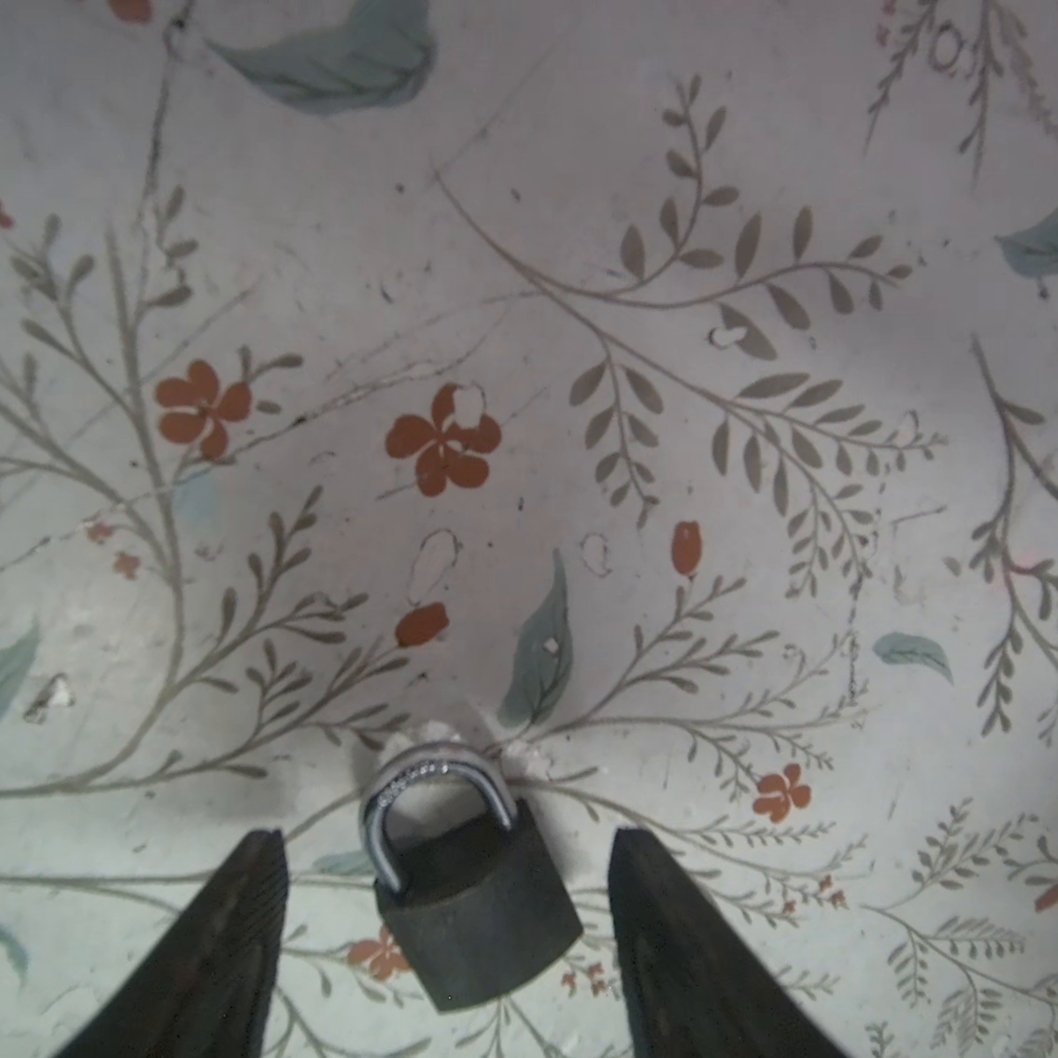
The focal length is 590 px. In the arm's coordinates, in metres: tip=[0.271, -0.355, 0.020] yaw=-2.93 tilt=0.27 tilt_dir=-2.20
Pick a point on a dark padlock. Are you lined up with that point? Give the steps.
Dark padlock: pixel (480, 907)
Where the gripper would land: (425, 789)
Gap right in the image ≈ 0.007 m
Gap up in the image ≈ -0.014 m
Image right, in the arm's axes = (cos(yaw), sin(yaw)) = (cos(-2.93), sin(-2.93)) = (-0.978, -0.210)
Image up, in the arm's axes = (-sin(yaw), cos(yaw)) = (0.210, -0.978)
Move = gap right × image right + gap up × image up = 0.007 × (-0.978, -0.210) + (-0.014) × (0.210, -0.978) = (-0.010, 0.012) m
Target = tip + move = (0.271, -0.355) + (-0.010, 0.012) = (0.261, -0.343) m
Distance to move = √((-0.010)² + 0.012²) = 0.016 m
Lined up (within 0.02 m)? 0.016 < 0.02, so yes
